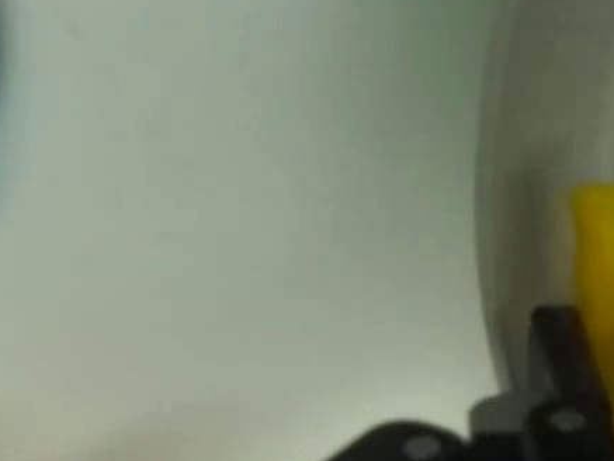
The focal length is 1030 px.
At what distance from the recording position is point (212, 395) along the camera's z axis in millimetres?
223

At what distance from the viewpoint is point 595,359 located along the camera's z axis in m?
0.16

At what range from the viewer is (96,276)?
22.5 centimetres

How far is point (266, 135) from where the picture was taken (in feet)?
0.69

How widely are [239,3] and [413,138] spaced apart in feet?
0.14

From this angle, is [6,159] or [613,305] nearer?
[613,305]

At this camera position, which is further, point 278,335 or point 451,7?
point 278,335

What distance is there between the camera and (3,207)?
0.746 ft

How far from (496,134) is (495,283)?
2.8 centimetres

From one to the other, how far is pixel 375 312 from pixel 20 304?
78mm

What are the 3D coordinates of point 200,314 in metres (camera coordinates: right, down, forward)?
(-0.022, 0.018, 0.220)

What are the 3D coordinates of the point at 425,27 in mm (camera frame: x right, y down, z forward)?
(23, -39, 197)

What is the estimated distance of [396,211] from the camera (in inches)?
8.06

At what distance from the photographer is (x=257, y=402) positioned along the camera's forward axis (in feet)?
0.72

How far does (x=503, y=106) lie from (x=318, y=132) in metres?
0.04

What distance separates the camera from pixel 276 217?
0.695 ft

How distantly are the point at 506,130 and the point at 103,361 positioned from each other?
102 millimetres

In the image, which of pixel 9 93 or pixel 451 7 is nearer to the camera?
pixel 451 7

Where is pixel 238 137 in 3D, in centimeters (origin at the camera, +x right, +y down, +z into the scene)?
(-1.3, -1.9, 21.1)

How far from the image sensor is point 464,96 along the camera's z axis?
0.20m

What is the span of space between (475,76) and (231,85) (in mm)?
49

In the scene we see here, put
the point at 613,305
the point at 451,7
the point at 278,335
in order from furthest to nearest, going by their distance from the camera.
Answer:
the point at 278,335 → the point at 451,7 → the point at 613,305

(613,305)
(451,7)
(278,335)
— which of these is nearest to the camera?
(613,305)
